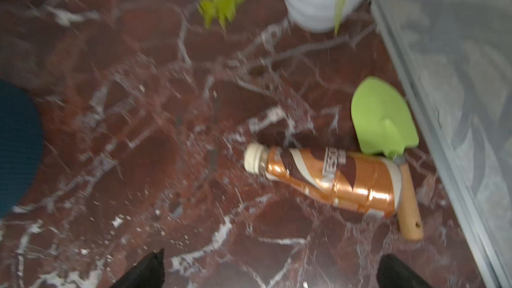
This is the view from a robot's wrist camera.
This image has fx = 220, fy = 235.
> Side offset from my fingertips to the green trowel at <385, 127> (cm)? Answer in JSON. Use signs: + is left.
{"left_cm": -14.3}
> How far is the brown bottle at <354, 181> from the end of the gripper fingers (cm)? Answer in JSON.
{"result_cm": 15.1}
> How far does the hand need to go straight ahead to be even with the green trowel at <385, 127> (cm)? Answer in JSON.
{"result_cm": 18.8}
